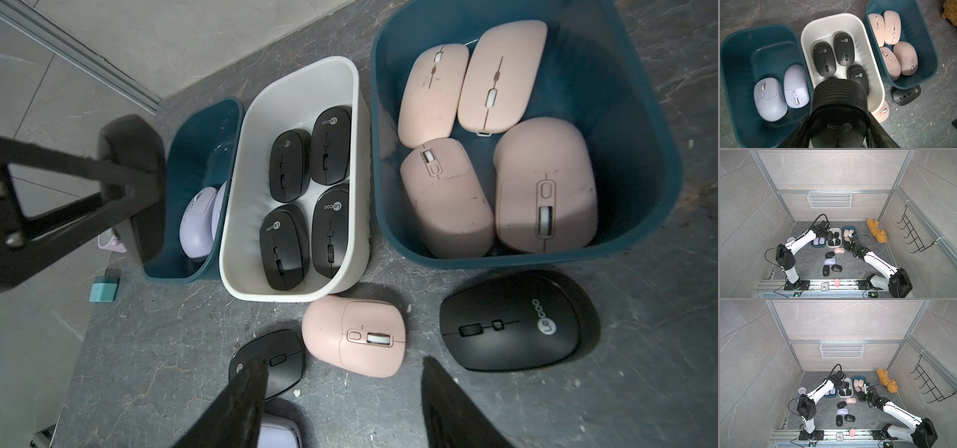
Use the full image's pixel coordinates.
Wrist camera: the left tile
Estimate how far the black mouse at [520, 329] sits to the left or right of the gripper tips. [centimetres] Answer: 11.6 centimetres to the right.
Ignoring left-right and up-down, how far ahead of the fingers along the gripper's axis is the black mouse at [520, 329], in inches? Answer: 2.3 inches.
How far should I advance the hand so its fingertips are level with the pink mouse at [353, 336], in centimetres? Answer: 8.9 centimetres.
